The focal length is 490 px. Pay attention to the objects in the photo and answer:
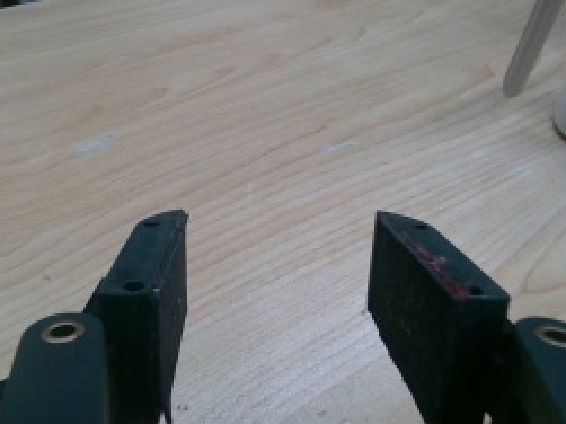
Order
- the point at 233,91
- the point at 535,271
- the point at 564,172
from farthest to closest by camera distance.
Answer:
the point at 233,91 → the point at 564,172 → the point at 535,271

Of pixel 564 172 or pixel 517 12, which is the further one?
pixel 517 12

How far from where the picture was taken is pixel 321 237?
19.8 cm

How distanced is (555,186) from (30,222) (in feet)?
0.759

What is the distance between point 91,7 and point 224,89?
205 mm

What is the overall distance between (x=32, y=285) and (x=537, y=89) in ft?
0.961

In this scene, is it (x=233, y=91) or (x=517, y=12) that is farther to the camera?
(x=517, y=12)

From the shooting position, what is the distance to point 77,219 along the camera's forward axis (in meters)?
0.202

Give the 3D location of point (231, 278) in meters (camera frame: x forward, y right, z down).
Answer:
(0.180, -0.020, 0.025)

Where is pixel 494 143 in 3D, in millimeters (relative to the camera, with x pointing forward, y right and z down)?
(257, 105, -34)

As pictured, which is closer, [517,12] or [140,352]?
[140,352]

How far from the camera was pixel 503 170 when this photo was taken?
0.783 ft

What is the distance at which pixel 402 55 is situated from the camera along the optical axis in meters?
0.341

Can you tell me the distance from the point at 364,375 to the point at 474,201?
104 mm

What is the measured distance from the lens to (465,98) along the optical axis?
0.294 meters

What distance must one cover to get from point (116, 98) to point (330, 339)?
0.204 meters

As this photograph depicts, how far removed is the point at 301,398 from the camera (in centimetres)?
14.5

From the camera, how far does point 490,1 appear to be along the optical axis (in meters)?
0.430

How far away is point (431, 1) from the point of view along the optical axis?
0.431 meters

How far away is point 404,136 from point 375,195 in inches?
2.17

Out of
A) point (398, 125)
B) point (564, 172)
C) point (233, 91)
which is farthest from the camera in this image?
point (233, 91)

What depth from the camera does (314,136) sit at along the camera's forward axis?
25.8 cm

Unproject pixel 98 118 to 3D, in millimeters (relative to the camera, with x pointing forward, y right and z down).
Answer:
(269, -105, -53)
